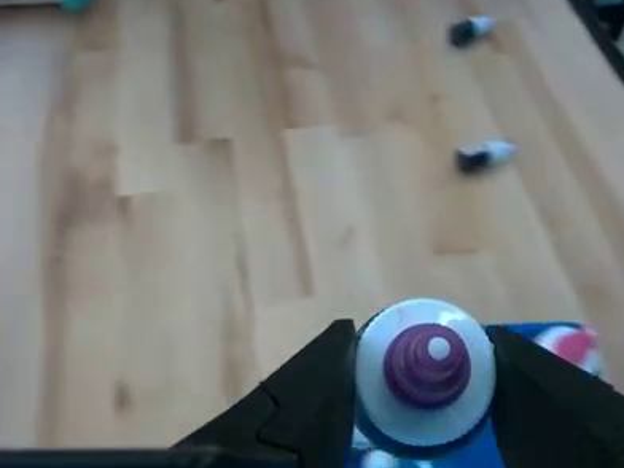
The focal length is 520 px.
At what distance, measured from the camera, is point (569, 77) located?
0.47 meters

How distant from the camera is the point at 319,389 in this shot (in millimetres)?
75

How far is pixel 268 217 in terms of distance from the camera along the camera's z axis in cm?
39.3

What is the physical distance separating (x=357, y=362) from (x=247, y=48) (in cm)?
45.0

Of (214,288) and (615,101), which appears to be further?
(615,101)

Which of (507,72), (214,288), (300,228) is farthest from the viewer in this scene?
(507,72)

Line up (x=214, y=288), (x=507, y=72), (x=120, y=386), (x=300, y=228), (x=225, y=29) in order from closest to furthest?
(x=120, y=386), (x=214, y=288), (x=300, y=228), (x=507, y=72), (x=225, y=29)

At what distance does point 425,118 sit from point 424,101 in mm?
22

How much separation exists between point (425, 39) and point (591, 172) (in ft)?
0.68

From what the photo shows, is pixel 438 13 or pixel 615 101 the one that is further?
pixel 438 13

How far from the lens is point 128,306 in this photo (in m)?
0.36

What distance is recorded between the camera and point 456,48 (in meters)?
0.49

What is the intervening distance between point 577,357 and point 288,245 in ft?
0.71

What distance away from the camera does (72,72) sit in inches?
19.09

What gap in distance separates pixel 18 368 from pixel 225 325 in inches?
5.01

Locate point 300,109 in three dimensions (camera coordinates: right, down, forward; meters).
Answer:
(-0.009, -0.107, 0.453)

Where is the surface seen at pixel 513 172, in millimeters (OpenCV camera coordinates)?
(164, -50, 406)

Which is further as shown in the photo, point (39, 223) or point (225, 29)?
point (225, 29)

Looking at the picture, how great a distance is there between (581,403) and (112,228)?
37.5 cm

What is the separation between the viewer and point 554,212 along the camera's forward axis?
38.4 cm

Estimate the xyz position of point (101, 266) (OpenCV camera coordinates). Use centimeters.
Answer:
(-14.5, 2.3, 37.6)

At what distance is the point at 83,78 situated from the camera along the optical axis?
0.48 meters

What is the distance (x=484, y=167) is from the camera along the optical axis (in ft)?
1.34
